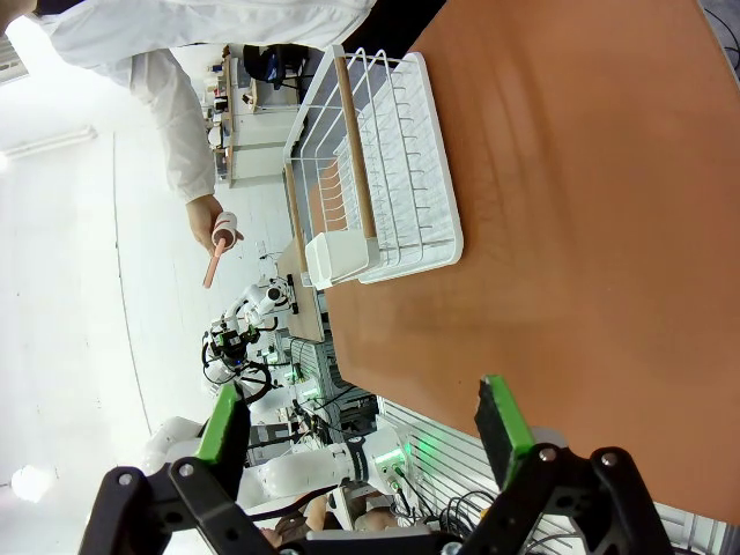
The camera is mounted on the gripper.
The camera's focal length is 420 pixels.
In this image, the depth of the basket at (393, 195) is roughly 73 cm.
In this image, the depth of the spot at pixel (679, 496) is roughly 26 cm.
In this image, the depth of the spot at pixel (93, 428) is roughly 392 cm.
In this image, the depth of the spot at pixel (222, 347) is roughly 121 cm.
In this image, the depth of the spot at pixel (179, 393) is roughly 442 cm.
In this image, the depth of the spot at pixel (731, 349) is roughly 22 cm.
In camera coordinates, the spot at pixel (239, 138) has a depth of 428 cm.
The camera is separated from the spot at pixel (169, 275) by 458 cm.
